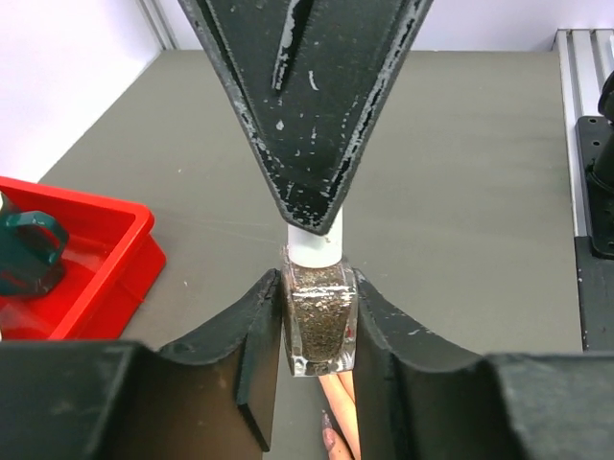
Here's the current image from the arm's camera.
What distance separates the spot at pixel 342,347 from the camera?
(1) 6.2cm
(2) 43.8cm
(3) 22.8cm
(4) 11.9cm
(4)
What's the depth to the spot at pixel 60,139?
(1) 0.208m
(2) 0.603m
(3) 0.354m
(2)
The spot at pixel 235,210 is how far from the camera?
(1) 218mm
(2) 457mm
(2)
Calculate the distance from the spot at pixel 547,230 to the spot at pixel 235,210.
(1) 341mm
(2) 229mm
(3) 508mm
(1)
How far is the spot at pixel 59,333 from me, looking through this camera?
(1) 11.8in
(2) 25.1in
(1)
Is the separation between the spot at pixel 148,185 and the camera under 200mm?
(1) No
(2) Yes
(1)
